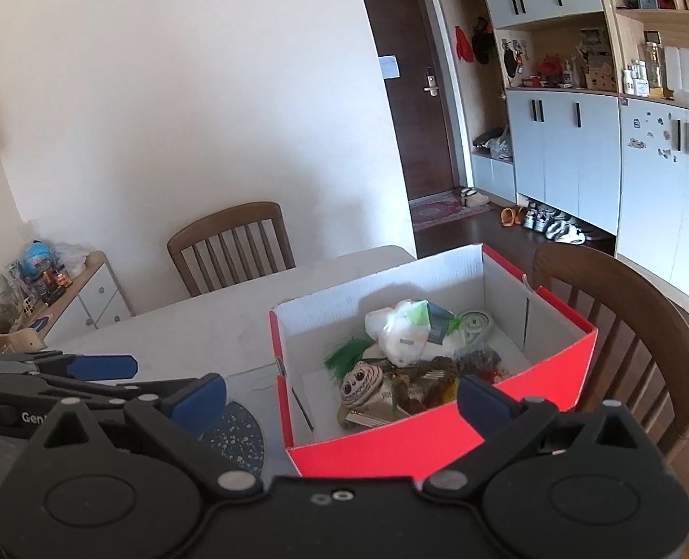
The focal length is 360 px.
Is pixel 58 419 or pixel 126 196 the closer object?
pixel 58 419

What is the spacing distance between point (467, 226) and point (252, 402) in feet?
8.09

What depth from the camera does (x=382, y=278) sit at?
427 mm

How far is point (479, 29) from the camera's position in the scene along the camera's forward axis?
7.576 ft

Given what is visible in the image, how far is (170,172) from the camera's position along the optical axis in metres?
1.20

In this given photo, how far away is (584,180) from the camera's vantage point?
1720 mm

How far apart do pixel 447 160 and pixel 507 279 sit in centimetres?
302.6

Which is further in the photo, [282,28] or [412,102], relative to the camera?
[412,102]

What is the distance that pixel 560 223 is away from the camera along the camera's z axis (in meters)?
2.05

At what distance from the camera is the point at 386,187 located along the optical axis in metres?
1.44

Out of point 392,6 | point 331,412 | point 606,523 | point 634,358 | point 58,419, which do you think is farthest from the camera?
point 392,6

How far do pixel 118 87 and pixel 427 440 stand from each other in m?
1.45

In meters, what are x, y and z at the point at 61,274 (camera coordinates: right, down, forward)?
(-1.040, -0.029, 1.015)

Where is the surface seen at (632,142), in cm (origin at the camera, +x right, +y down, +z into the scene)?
(143.5, -70.3, 125.6)

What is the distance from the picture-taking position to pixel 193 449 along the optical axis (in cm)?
6.3

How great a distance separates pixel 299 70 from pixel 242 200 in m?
0.55

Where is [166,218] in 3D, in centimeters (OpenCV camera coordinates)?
(-69.7, -24.6, 127.0)

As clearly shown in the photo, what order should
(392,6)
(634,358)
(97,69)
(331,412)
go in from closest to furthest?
1. (331,412)
2. (634,358)
3. (97,69)
4. (392,6)

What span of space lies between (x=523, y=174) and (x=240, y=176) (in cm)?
201.1

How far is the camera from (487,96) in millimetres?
2677

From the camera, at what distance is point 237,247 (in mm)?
1327

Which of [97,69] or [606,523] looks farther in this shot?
[97,69]

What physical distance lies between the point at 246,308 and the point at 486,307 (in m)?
0.42
